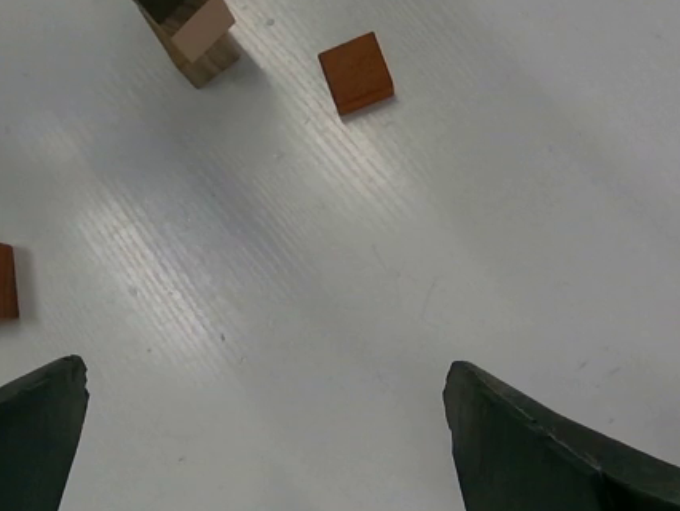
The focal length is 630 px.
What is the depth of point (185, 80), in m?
0.34
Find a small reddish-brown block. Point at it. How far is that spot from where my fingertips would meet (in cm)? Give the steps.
Where the fingertips would meet: at (263, 373), depth ≈ 14.9 cm
Small reddish-brown block: at (356, 71), depth ≈ 30.7 cm
Forward = object depth - fingertip depth = 30.7 - 14.9 = 15.8 cm
Right of the fingertips ≈ 4.0 cm
Down from the fingertips ≈ -12.8 cm
Distance = √(forward² + right² + down²) = √(15.8² + 4.0² + (-12.8)²) = 20.7 cm
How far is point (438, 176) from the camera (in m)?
0.31
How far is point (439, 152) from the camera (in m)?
0.31
